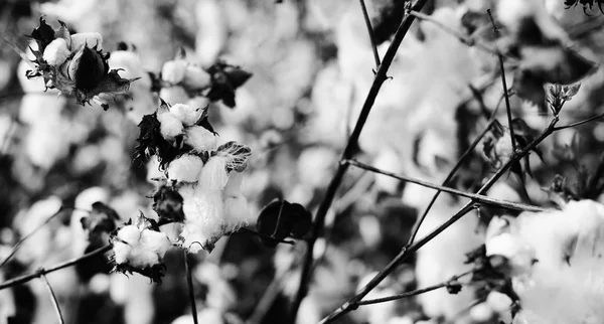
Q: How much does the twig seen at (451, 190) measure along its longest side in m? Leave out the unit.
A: 0.140
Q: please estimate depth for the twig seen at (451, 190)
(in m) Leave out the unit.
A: 0.627
